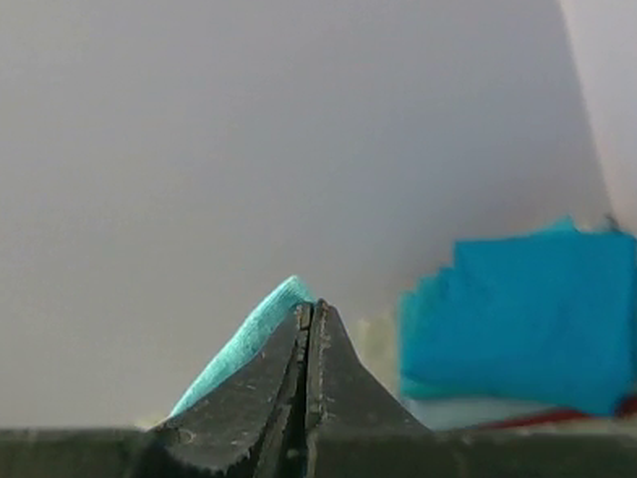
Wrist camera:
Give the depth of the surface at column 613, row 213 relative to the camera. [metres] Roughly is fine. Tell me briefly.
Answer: Maybe 0.82 metres.
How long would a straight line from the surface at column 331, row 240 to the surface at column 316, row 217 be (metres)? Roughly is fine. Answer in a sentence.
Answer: My estimate is 0.04 metres.
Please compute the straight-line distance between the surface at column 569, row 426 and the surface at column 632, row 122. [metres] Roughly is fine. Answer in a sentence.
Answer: It comes to 0.31 metres.
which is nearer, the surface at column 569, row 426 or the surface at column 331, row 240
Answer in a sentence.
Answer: The surface at column 569, row 426 is nearer.
